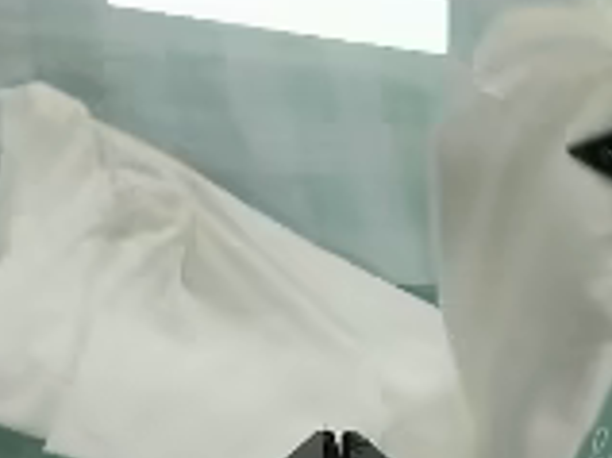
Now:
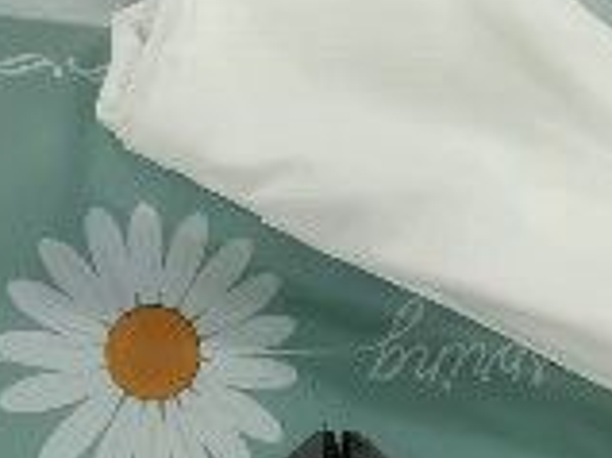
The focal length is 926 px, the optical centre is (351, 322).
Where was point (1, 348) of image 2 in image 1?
out of view
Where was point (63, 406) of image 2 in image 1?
out of view
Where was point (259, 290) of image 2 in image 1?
out of view
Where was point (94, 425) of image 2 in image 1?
out of view
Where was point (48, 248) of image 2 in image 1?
out of view
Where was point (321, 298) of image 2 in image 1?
out of view
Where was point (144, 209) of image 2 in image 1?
out of view
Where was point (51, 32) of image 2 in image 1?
out of view
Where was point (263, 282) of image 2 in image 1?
out of view
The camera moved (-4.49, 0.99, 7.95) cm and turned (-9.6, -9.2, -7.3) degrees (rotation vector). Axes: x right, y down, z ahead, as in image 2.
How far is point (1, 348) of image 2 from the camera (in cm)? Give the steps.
In image 1: out of view, so can't triangulate
Depth by eye ≈ 34.6 cm
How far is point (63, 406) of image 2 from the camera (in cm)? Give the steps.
In image 1: out of view, so can't triangulate
Depth by eye ≈ 35.3 cm
